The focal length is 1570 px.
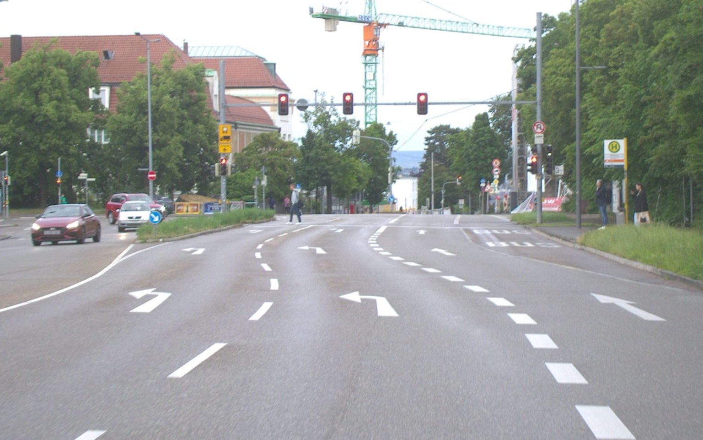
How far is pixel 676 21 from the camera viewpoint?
6285 cm

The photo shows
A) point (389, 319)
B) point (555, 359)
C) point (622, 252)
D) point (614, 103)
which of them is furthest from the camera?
point (614, 103)

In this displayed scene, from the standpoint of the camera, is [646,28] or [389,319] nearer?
[389,319]

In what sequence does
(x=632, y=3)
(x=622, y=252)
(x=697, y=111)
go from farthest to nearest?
(x=632, y=3), (x=697, y=111), (x=622, y=252)

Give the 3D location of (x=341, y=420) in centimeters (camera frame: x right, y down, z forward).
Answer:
(-7, 139, 1098)

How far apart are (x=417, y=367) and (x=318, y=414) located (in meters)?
3.45

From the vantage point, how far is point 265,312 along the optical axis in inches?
799

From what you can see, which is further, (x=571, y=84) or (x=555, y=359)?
(x=571, y=84)

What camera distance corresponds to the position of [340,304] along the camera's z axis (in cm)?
2214

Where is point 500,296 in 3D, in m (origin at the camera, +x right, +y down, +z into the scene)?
(2.32, 1.17, 24.41)

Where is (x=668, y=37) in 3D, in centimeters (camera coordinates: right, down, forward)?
(1263, -722, 6259)

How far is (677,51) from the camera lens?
5470 centimetres

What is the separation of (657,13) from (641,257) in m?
30.7

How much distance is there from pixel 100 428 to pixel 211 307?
1058 cm

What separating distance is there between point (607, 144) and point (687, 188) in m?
9.84

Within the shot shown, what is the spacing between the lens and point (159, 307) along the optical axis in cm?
2078

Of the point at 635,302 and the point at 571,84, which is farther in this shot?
the point at 571,84

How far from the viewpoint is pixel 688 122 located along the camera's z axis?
5545 centimetres

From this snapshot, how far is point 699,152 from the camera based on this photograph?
55.2 meters

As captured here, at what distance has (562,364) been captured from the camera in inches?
589

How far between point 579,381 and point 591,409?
5.77ft

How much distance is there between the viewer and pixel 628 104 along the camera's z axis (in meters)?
71.7

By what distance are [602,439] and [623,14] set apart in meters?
66.0
